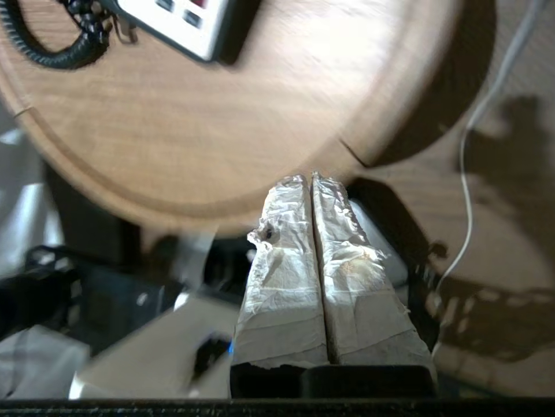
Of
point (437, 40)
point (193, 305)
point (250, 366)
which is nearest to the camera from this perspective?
point (250, 366)

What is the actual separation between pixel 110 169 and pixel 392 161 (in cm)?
63.1

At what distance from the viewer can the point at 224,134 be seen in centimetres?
27.6

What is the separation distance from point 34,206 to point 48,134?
480 millimetres

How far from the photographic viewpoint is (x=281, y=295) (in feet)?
0.268

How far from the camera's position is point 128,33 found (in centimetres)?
27.9

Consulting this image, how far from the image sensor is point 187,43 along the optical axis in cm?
23.0

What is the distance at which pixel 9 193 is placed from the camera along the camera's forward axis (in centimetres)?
68.4

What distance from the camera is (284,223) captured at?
3.79 inches

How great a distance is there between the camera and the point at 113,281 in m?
0.573

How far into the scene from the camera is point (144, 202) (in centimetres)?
33.3

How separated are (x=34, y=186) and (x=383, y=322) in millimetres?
829

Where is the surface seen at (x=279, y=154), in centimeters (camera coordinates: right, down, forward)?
(0.1, -3.8, 26.2)

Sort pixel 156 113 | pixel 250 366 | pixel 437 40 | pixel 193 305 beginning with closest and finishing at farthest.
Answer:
pixel 250 366, pixel 437 40, pixel 156 113, pixel 193 305

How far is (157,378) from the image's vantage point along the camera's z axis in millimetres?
369

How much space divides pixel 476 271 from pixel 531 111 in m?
0.348

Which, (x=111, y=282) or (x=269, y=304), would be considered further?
(x=111, y=282)

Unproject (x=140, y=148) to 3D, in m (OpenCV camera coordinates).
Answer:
(-0.118, -0.051, 0.315)

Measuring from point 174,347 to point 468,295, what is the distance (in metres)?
0.689

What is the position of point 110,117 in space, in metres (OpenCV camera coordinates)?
(-0.144, -0.078, 0.315)

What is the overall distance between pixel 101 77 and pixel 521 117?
0.723 m

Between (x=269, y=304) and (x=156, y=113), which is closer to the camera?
(x=269, y=304)

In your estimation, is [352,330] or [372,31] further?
[372,31]
